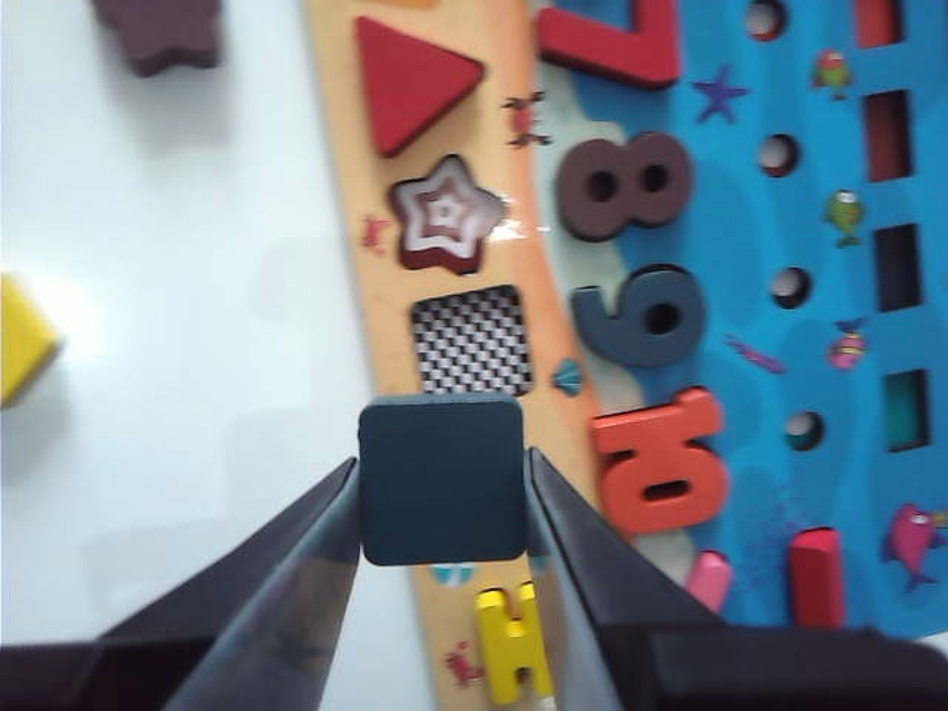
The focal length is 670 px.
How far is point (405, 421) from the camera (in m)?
0.113
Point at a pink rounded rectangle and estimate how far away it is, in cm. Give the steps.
Pixel: (708, 578)
Opposite edges: (690, 571), (730, 588)
Apparent size = √((730 − 690)² + (588 − 571)²) = 43 px
Physical size ≈ 1.4 cm
Distance from the camera = focal length × physical size ÷ apparent size = 670 × 1.4 ÷ 43 = 21.8 cm
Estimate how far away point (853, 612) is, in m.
0.229
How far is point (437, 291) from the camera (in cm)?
20.6
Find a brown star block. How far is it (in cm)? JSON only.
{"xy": [163, 33], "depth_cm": 18.1}
